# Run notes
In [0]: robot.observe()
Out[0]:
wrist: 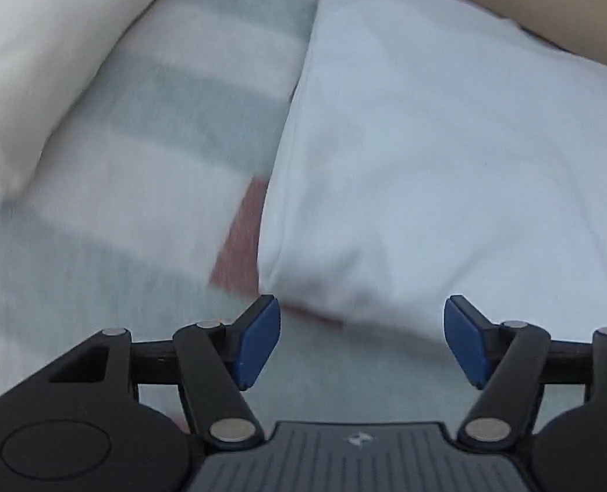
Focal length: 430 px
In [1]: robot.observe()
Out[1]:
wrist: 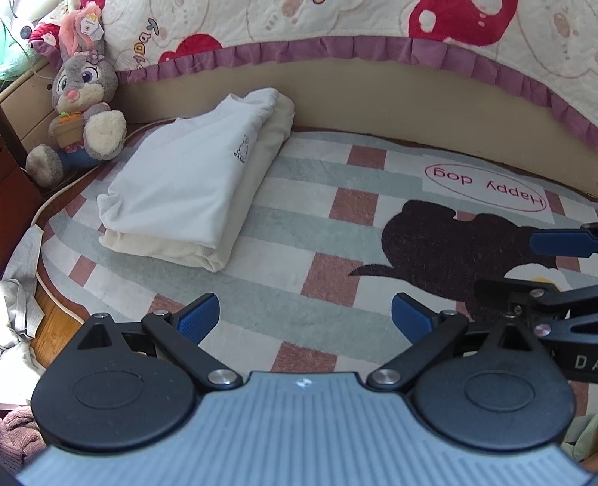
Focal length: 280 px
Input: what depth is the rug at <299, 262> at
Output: 38.4 centimeters
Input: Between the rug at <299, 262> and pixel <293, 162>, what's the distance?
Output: 21.6 centimeters
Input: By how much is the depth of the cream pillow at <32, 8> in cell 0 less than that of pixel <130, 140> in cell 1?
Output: 48.9 centimeters
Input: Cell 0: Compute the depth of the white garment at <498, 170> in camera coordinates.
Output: 24.9 centimeters
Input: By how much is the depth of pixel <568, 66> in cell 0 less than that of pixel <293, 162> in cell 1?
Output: 17.2 centimeters
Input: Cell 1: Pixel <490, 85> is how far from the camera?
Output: 35.2 centimeters
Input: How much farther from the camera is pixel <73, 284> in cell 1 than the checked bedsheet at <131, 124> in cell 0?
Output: 14.5 centimeters
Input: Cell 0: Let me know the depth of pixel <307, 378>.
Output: 18.9 centimeters
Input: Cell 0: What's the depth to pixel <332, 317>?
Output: 20.4 centimeters
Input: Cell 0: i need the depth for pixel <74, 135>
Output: 22.7 centimeters
